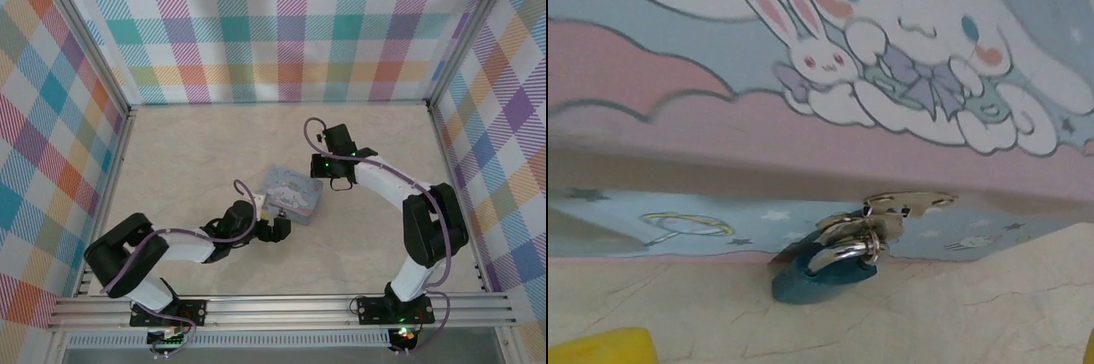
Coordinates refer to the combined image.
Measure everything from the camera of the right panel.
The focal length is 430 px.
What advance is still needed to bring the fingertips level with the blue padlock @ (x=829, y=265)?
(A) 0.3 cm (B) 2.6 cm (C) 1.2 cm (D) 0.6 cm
(B)
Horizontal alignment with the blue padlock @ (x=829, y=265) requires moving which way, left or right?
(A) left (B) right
(A)
